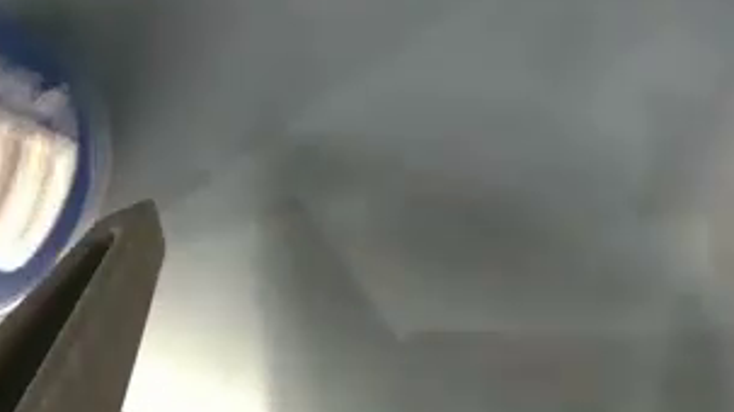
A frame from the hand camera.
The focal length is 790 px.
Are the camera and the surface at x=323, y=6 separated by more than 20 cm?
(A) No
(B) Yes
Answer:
(A)
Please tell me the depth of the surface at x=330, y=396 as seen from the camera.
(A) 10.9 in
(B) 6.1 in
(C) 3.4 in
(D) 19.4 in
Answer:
(B)
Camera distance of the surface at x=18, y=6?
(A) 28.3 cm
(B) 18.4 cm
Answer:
(B)
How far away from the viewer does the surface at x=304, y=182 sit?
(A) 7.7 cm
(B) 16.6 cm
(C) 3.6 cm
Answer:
(B)
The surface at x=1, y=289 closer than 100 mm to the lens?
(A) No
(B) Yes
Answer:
(A)
